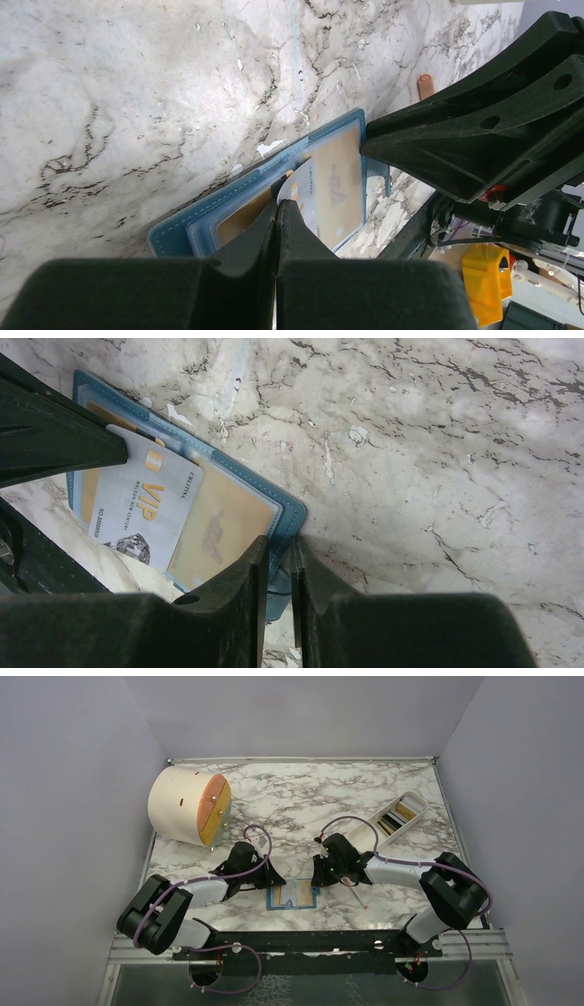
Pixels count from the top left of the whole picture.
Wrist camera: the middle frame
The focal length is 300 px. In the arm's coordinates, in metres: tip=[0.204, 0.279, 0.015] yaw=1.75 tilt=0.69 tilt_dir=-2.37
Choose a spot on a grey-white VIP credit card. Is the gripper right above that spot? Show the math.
Grey-white VIP credit card: pixel (145, 506)
Spot straight below the gripper: (281, 540)
Error right in the picture ≈ -0.086 m
Error up in the picture ≈ 0.008 m
Picture right, in the arm's axes = (cos(yaw), sin(yaw)) = (cos(1.75), sin(1.75)) = (-0.178, 0.984)
Picture up, in the arm's axes = (-sin(yaw), cos(yaw)) = (-0.984, -0.178)
Move = error right × picture right + error up × picture up = -0.086 × (-0.178, 0.984) + 0.008 × (-0.984, -0.178) = (0.007, -0.086) m
Target = tip + move = (0.204, 0.279) + (0.007, -0.086) = (0.211, 0.193) m
Length of the move = √(0.007² + (-0.086)²) = 0.086 m
Lined up (within 0.02 m)? 0.086 ≥ 0.02, so no
